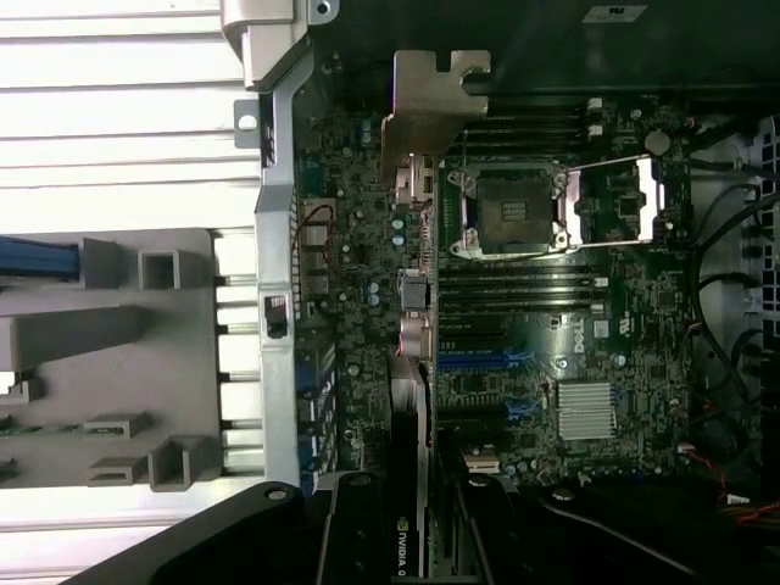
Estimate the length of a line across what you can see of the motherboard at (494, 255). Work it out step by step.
True span ≈ 28.1 cm
Endpoints: (489, 115), (504, 475)
Span in the image = √((504 − 489)² + (475 − 115)²) = 360 px
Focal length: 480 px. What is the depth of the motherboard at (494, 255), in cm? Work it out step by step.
Distance from the camera = focal length × true span ÷ span in the image = 480 × 28.1 ÷ 360 = 37.5 cm
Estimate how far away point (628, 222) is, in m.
0.377
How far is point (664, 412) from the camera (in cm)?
38.3
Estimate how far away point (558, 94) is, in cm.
37.1
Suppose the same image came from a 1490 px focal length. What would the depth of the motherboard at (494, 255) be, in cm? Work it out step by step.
Distance from the camera = focal length × true span ÷ span in the image = 1490 × 28.1 ÷ 360 = 116.3 cm
